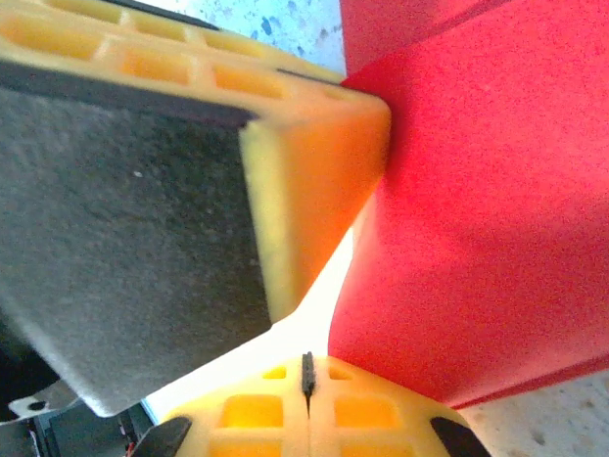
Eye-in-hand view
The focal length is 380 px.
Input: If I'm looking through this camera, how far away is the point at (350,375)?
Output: Maybe 7.8 centimetres.
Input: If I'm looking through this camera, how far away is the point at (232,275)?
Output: Maybe 5.2 centimetres.
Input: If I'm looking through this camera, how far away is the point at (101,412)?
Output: Maybe 6.2 centimetres.
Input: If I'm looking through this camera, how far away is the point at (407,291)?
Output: Maybe 7.5 centimetres.
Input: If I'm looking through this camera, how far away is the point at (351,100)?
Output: Maybe 6.1 centimetres.
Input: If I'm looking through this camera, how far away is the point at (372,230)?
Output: Maybe 7.9 centimetres.
